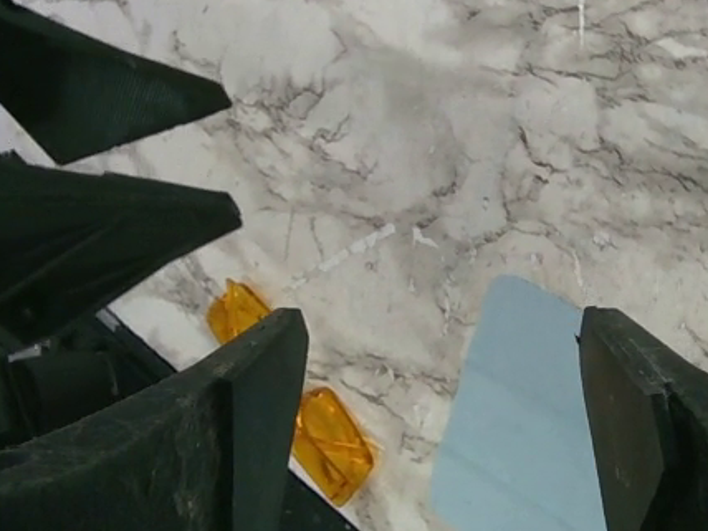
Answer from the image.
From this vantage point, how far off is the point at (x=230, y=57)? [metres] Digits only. 0.454
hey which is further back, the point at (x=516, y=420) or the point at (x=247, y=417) point at (x=516, y=420)
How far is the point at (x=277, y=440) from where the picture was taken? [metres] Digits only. 0.130
